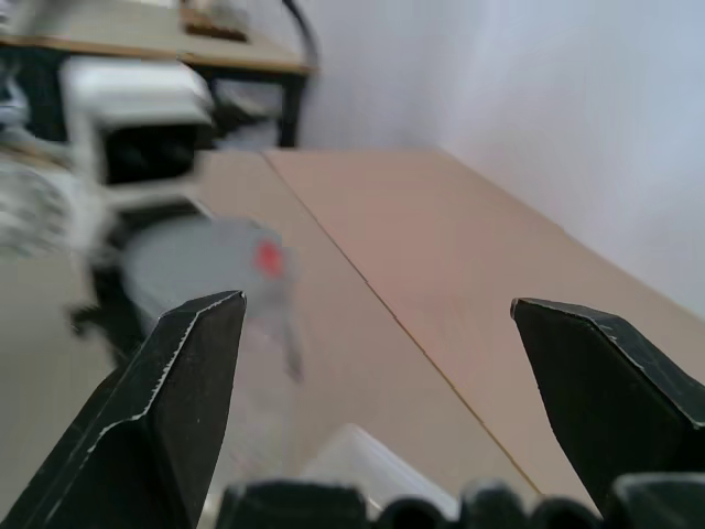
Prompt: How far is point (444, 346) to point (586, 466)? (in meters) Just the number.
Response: 0.349

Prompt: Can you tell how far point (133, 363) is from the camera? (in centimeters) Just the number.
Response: 6.6

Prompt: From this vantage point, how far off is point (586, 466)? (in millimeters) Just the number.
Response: 77

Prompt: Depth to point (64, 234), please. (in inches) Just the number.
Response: 9.1

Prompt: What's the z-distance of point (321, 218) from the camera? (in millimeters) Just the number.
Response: 571

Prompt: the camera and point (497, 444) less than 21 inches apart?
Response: Yes.

